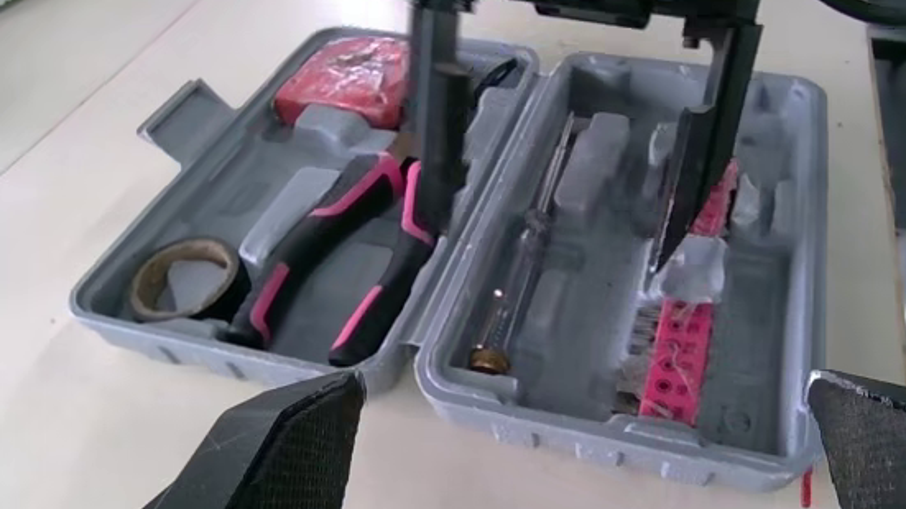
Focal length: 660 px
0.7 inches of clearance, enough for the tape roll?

nope

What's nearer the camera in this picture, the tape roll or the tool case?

tape roll

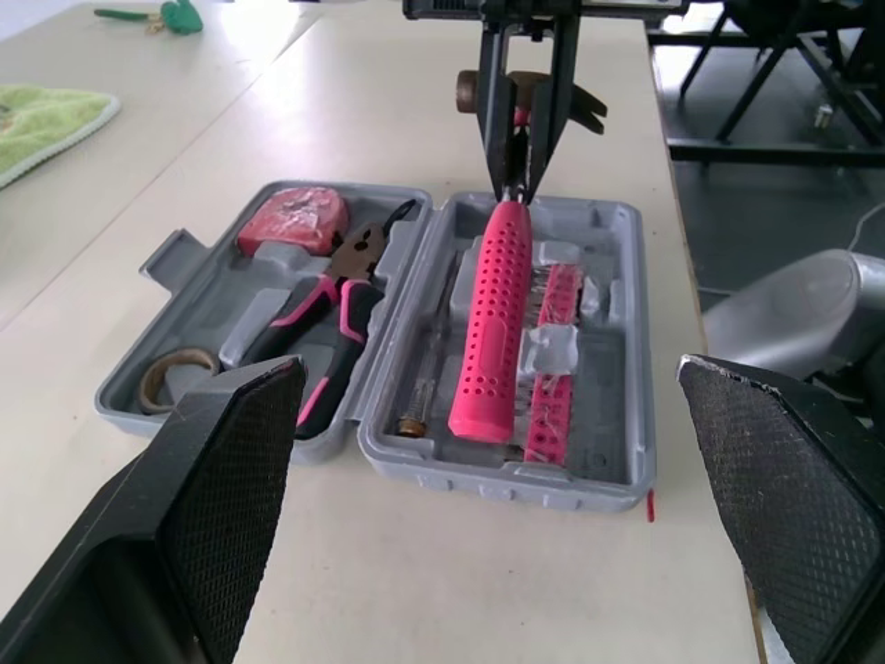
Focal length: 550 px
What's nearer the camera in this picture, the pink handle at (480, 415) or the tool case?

pink handle

